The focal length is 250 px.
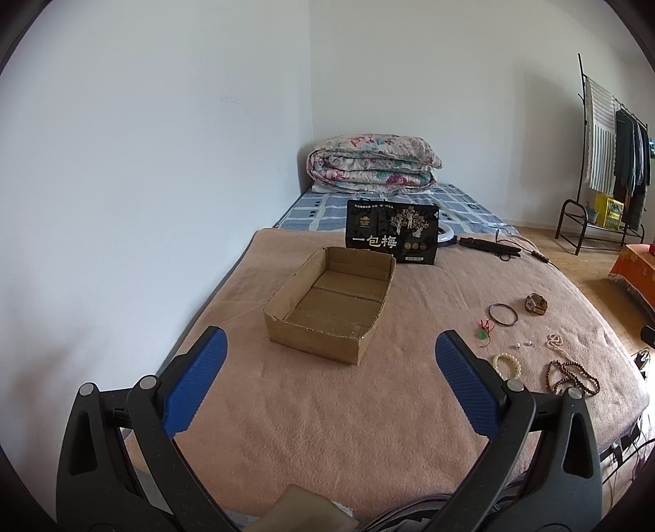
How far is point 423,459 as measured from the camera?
213 millimetres

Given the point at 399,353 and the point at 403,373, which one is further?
the point at 399,353

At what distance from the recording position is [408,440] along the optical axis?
0.790 feet

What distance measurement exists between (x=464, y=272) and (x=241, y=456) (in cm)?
60.5

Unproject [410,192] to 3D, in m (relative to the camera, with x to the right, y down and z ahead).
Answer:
(0.456, -0.367, 1.328)

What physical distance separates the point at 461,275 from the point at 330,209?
66.7cm

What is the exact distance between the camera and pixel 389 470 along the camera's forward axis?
20.7 cm

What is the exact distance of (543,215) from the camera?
1660 millimetres

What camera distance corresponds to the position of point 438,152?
63.66 inches

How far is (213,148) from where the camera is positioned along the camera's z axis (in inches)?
19.74

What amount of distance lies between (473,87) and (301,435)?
2138 mm

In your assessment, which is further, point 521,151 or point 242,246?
point 521,151

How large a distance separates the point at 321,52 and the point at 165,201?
1.70 meters

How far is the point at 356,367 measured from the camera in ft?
1.16

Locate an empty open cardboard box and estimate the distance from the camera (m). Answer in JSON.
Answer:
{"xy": [328, 303], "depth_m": 0.487}

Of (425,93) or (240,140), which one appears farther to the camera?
(425,93)

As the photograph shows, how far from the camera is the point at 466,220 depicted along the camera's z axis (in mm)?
951

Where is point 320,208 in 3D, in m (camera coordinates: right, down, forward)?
(-0.038, -0.227, 1.131)
